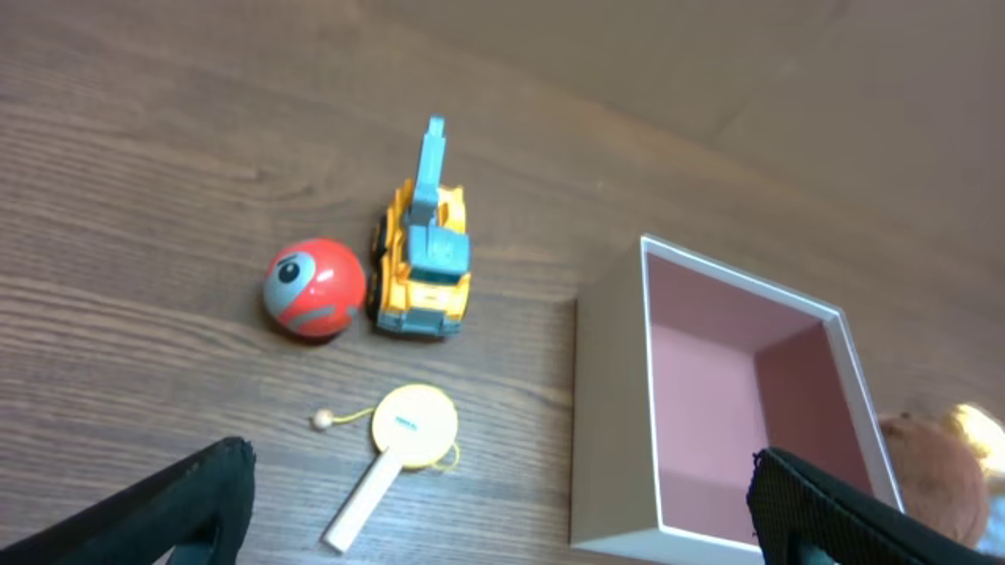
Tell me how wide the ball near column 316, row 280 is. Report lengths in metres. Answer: I'd put it at 0.055 metres.
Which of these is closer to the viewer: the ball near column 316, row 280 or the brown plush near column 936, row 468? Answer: The ball, it seems.
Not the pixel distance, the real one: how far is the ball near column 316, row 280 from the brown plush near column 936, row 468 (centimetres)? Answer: The distance is about 46.4 centimetres.
